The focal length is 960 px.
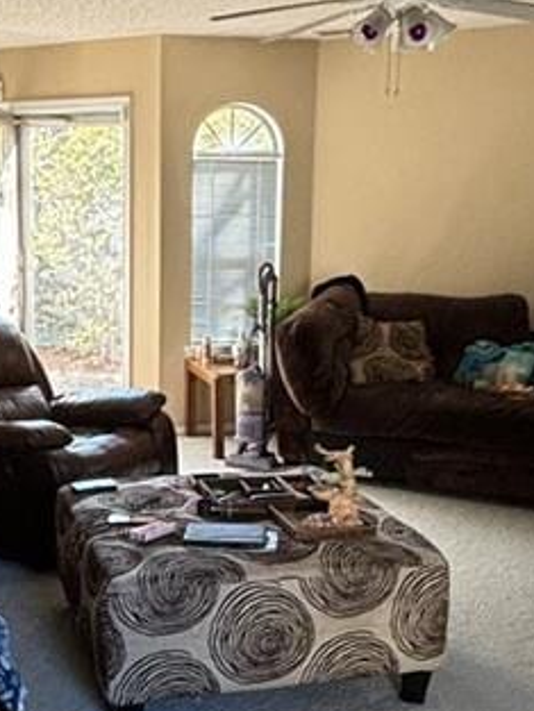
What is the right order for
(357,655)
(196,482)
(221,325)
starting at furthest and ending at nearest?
(221,325) → (196,482) → (357,655)

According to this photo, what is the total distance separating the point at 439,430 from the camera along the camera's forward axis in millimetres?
4992

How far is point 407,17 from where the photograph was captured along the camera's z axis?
3280 mm

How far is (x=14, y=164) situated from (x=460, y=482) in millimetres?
3644

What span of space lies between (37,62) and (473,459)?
12.3ft

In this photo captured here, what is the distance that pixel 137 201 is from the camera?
6.00 metres

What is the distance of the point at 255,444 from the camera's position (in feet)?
18.3

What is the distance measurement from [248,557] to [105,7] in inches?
125

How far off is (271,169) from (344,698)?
13.2 ft

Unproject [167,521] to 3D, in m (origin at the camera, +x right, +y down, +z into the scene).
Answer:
(-0.32, 0.53, 3.02)

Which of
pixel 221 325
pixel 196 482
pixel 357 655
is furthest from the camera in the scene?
pixel 221 325

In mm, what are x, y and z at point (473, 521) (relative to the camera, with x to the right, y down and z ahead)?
(972, 801, 4695)

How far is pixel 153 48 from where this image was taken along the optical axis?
5.84 m

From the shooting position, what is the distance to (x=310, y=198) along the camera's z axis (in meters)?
6.35

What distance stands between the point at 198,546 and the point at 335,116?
4.05 m

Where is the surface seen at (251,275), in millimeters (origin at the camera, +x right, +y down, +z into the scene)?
(-120, -505, 6293)

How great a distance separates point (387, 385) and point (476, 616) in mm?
1852

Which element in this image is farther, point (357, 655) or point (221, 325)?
point (221, 325)

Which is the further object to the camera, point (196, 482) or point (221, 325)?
point (221, 325)

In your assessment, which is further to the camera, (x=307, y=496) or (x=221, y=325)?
(x=221, y=325)

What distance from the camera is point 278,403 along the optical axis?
17.8 feet

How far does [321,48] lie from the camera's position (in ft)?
20.4

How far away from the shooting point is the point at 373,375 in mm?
5340
